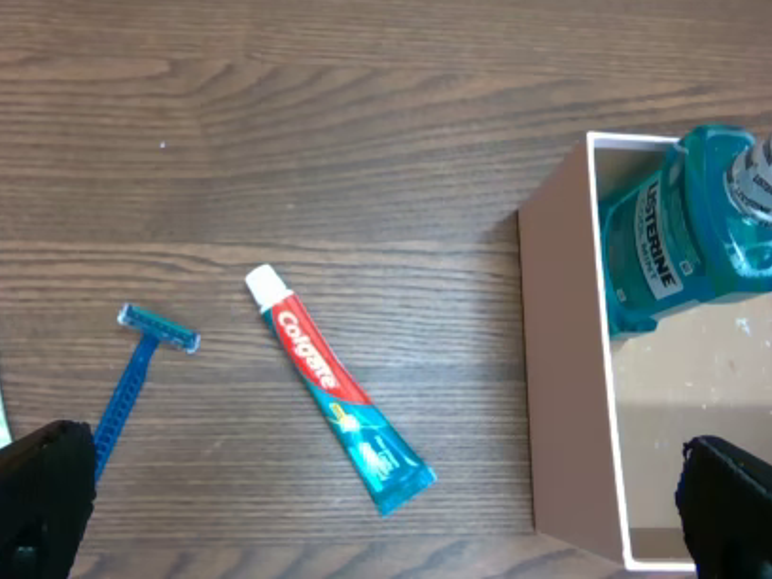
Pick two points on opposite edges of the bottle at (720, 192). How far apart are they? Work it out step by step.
Real size: about 7.3 cm
Opposite edges: (699, 127), (754, 294)
Size in pixels = sqrt((754 - 699)^2 + (294 - 127)^2) = 176 px
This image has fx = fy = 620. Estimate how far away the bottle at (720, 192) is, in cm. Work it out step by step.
Depth = focal length * real size / size in pixels = 620 * 7.3 / 176 = 25.7 cm
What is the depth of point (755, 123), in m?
0.42
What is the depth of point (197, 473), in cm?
31.4
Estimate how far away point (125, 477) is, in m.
0.31
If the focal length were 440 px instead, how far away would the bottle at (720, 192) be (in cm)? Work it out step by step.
Depth = focal length * real size / size in pixels = 440 * 7.3 / 176 = 18.2 cm
